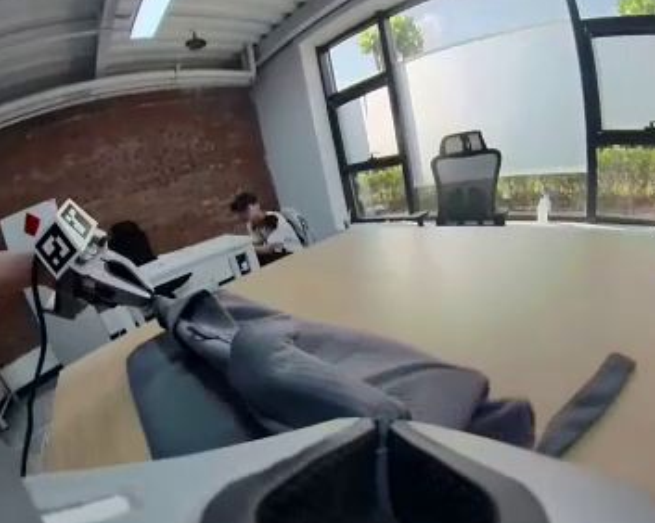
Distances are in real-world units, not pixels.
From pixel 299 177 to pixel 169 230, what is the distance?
66.14 inches

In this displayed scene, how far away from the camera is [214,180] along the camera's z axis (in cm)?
347.5

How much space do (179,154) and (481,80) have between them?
327.6 cm

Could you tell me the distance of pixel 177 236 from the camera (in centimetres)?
323.2

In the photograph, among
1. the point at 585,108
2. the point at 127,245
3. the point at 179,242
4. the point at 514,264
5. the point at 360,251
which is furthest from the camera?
the point at 179,242

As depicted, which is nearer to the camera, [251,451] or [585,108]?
[251,451]

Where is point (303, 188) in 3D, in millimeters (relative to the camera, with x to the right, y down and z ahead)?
(-319, -933, 3573)

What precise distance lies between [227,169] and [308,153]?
1.109 metres

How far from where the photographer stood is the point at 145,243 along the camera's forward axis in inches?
113.18

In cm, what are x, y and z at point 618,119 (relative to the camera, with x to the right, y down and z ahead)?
(199.5, -109.8, 122.2)

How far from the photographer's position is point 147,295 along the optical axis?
1.359 feet

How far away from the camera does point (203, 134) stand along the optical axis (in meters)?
3.331

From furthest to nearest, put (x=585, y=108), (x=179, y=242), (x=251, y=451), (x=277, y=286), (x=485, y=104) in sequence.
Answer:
1. (x=179, y=242)
2. (x=485, y=104)
3. (x=585, y=108)
4. (x=277, y=286)
5. (x=251, y=451)

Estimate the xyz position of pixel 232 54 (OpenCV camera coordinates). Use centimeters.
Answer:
(-132.5, -268.7, 325.6)

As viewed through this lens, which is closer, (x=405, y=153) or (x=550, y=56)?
(x=550, y=56)

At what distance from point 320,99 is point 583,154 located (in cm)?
274.9

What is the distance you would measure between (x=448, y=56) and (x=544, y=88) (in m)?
0.899

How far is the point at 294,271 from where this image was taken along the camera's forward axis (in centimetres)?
72.6

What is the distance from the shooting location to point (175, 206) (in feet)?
10.494

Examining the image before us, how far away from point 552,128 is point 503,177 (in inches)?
22.68

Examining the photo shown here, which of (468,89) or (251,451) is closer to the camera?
(251,451)

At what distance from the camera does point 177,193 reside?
320.4cm

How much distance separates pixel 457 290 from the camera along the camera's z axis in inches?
15.84
